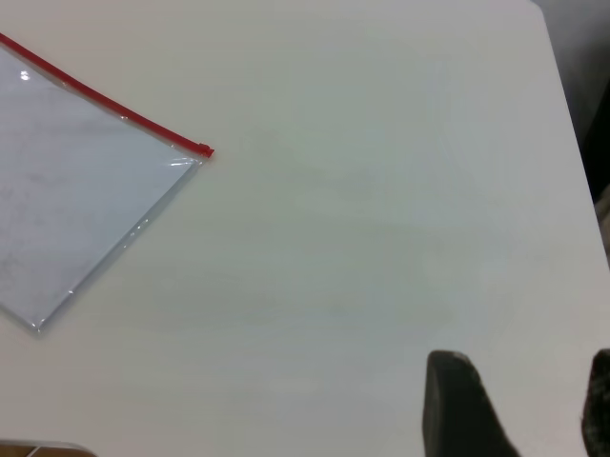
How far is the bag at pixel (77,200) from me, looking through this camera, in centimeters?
55.2 centimeters
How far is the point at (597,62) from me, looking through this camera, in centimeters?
103.2 centimeters
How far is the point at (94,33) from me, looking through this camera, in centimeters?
67.0 centimeters
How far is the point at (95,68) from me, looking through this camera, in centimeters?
64.1 centimeters
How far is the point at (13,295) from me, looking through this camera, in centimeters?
50.3 centimeters
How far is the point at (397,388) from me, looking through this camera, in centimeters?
47.2 centimeters
